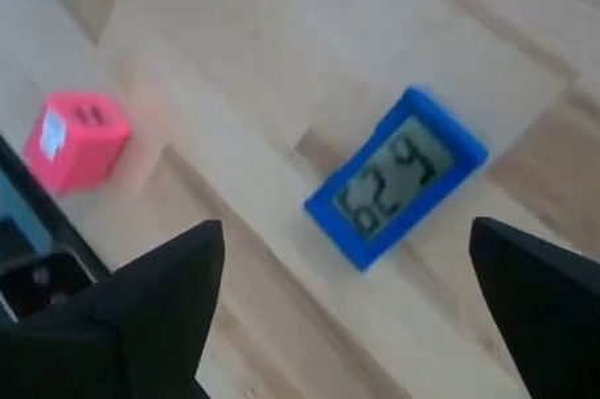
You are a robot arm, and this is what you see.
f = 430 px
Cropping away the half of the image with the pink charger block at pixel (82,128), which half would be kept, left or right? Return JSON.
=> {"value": "right"}
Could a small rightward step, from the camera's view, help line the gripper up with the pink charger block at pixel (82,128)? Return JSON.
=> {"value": "no"}
